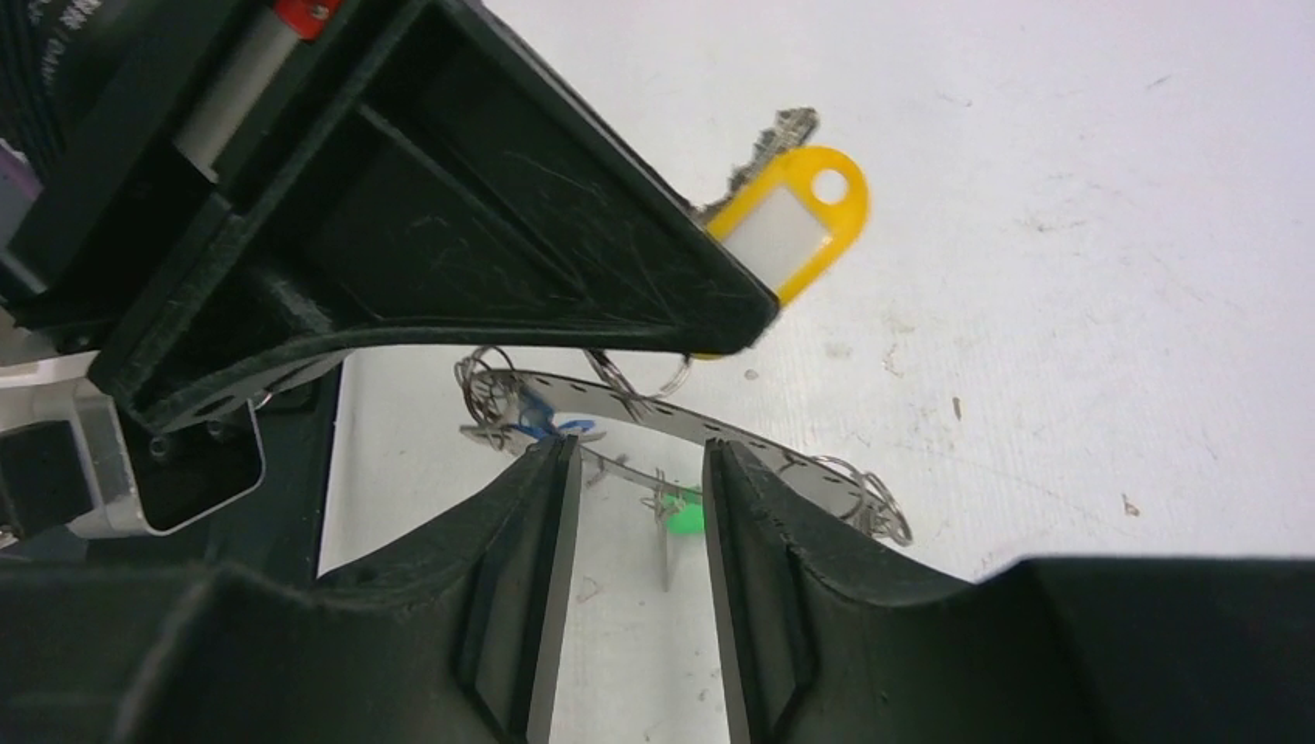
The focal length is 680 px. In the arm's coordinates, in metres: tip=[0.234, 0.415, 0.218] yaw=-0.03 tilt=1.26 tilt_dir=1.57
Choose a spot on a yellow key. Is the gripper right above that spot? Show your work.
Yellow key: pixel (783, 233)
Where the gripper would land: (682, 562)
Offset right in the image ≈ 0.031 m
Offset up in the image ≈ 0.031 m
Image right, in the arm's axes = (cos(yaw), sin(yaw)) = (cos(-0.03), sin(-0.03)) = (1.000, -0.030)
Image up, in the arm's axes = (-sin(yaw), cos(yaw)) = (0.030, 1.000)
Move = offset right × image right + offset up × image up = 0.031 × (1.000, -0.030) + 0.031 × (0.030, 1.000) = (0.032, 0.030) m
Goal = tip + move = (0.234, 0.415) + (0.032, 0.030) = (0.266, 0.445) m
Length of the move = √(0.032² + 0.030²) = 0.044 m
Lined up (within 0.02 m)? 0.044 ≥ 0.02, so no
